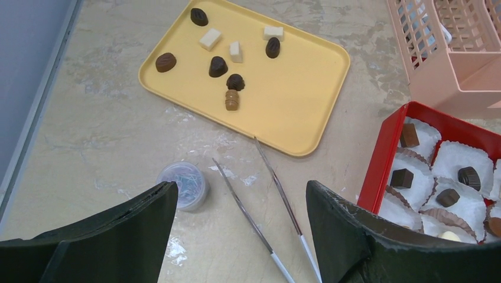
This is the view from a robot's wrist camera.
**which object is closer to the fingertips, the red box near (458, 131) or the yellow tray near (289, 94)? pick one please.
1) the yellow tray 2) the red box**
1) the yellow tray

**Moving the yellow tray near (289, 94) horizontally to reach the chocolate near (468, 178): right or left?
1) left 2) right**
2) right

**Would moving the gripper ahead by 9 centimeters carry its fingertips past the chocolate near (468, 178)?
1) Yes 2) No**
2) No

